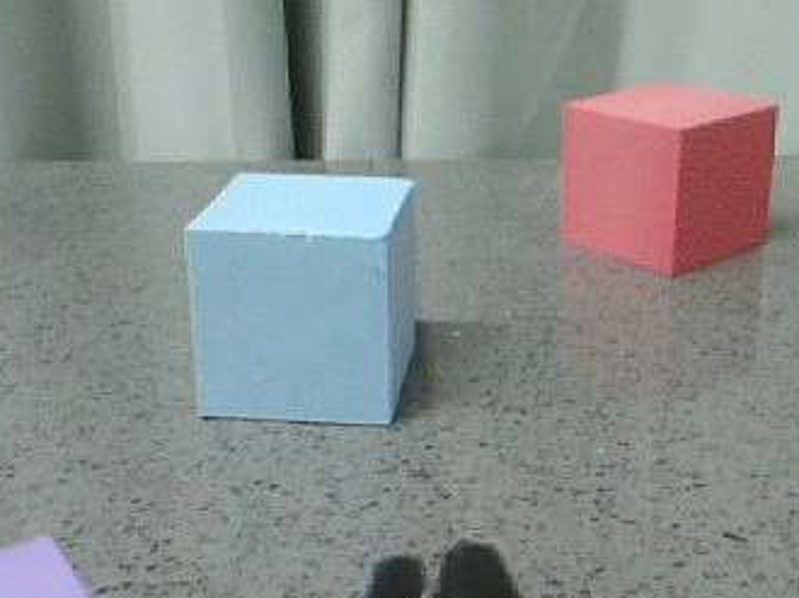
<question>need width of the pink cube at (669, 163)
Use inches.</question>
<answer>3.3 inches</answer>
<question>depth of the pale blue block at (299, 257)
Use inches.</question>
<answer>13.5 inches</answer>
